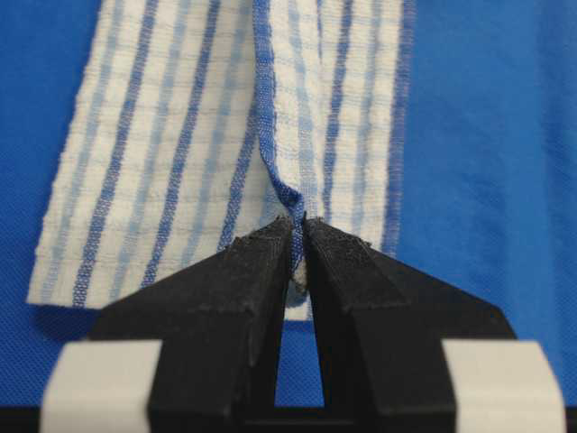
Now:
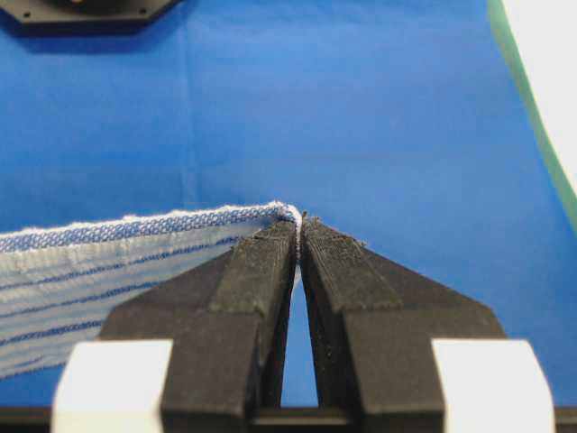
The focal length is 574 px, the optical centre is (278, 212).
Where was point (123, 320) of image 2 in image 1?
on the gripper
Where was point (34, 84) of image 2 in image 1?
out of view
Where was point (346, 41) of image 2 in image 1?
out of view
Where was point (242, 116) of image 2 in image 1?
out of view
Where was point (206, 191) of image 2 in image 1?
out of view
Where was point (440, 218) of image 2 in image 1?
out of view
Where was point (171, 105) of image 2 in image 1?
out of view
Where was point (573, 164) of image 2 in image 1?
out of view
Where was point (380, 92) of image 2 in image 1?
out of view
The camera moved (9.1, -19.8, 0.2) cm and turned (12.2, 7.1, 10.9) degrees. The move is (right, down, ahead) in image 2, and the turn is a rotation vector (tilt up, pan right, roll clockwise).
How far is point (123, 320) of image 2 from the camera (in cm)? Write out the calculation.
In image 1: it moves with the camera, so can't triangulate
Depth: about 7.9 cm
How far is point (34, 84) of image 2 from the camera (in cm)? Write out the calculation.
In image 1: out of view, so can't triangulate
Depth: about 39.7 cm
